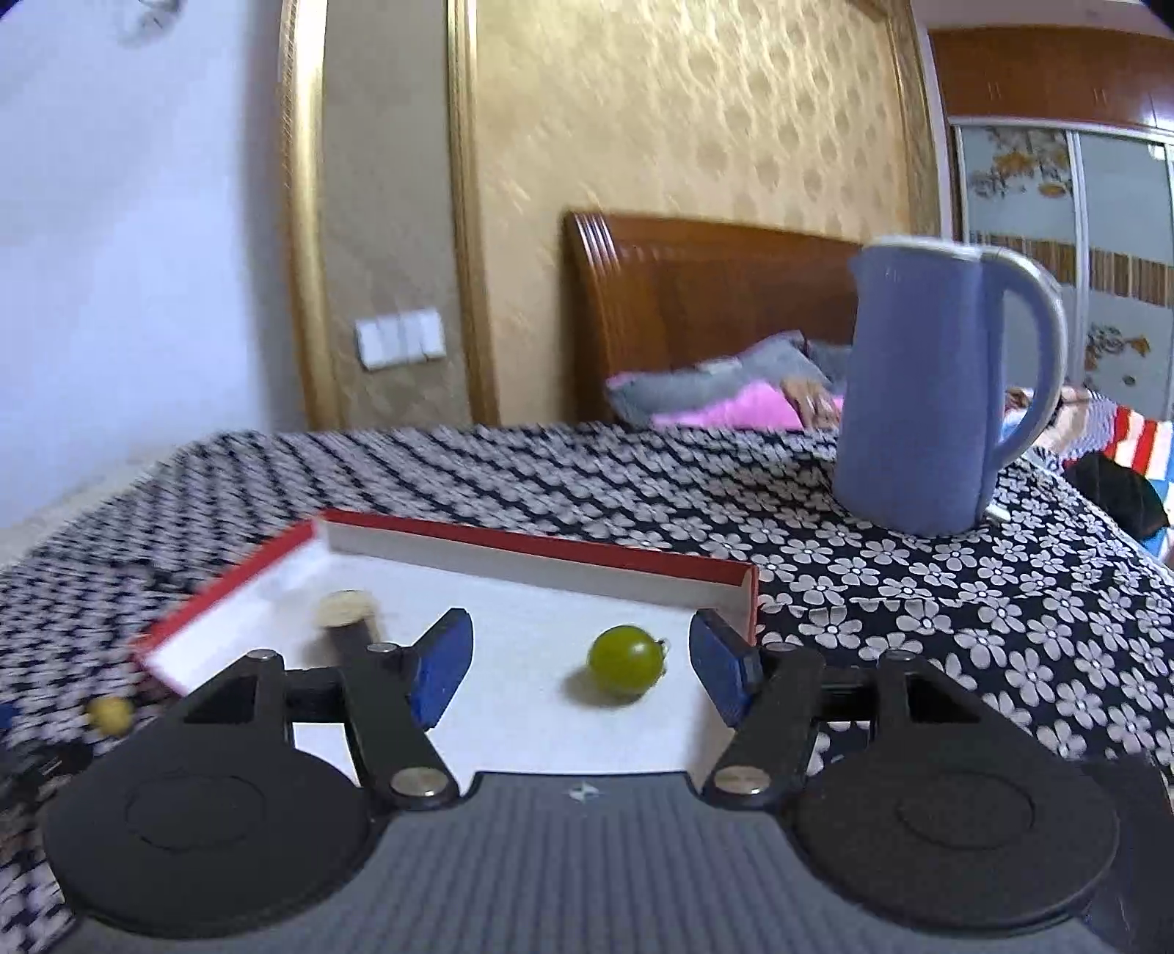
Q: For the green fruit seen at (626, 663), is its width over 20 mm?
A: yep
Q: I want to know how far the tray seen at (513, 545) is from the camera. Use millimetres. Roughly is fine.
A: about 340 mm
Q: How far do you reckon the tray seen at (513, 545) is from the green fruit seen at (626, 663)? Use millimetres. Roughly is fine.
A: about 126 mm
